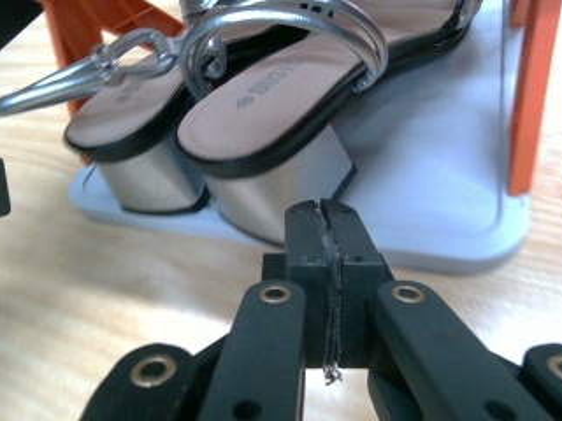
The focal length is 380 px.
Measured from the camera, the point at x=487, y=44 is 19.7 cm away.
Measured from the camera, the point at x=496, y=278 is 14.1 cm away.
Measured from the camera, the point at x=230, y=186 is 13.9 cm away.
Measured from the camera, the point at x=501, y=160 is 15.6 cm away.
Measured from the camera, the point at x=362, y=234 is 8.4 cm away.
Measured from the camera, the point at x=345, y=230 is 8.5 cm away.
